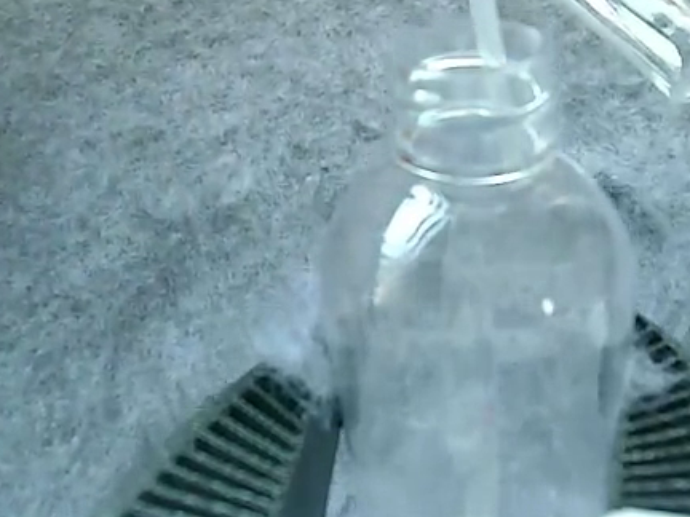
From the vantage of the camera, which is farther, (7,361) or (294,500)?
(7,361)

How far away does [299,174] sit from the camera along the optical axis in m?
0.215

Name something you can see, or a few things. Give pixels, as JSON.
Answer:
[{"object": "clear open bottle", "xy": [476, 310]}]

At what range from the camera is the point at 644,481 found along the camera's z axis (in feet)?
0.288

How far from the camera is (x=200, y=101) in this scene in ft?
0.759

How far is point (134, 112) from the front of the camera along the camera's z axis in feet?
0.759

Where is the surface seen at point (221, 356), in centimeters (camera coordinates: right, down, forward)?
(-3.2, 2.5, 19.0)

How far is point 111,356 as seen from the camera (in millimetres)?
193

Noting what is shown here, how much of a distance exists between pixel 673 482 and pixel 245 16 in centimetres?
20.9

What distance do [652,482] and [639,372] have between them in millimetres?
20

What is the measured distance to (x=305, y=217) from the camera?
20.8cm

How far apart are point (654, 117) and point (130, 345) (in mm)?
166

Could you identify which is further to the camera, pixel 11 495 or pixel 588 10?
pixel 588 10

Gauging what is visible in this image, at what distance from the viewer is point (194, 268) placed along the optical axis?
0.665 ft

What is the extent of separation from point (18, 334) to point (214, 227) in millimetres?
58

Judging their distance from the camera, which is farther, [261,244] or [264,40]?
[264,40]

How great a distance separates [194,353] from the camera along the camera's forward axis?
0.627 feet

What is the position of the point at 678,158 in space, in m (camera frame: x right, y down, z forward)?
(0.098, -0.029, 0.207)
